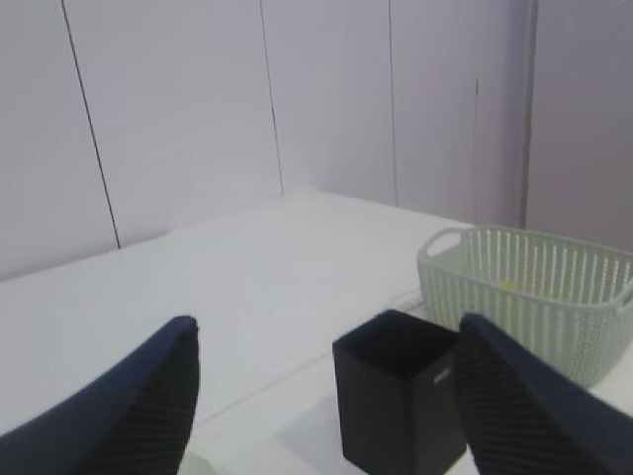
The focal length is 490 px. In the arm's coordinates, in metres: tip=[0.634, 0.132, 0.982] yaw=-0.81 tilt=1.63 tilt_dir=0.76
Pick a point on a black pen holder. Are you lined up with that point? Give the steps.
Black pen holder: pixel (401, 406)
Going straight down, the gripper lands: below the picture
Error right in the picture ~ 0.046 m
Error up in the picture ~ 0.179 m
Picture right, in the arm's axes = (cos(yaw), sin(yaw)) = (cos(-0.81), sin(-0.81)) = (0.689, -0.724)
Picture up, in the arm's axes = (-sin(yaw), cos(yaw)) = (0.724, 0.689)
Move = error right * picture right + error up * picture up = 0.046 * (0.689, -0.724) + 0.179 * (0.724, 0.689) = (0.161, 0.090) m
Goal = tip + move = (0.634, 0.132) + (0.161, 0.090) = (0.795, 0.222) m
Length of the move = sqrt(0.161**2 + 0.090**2) = 0.184 m
Lined up (within 0.02 m)? 0.184 >= 0.02, so no
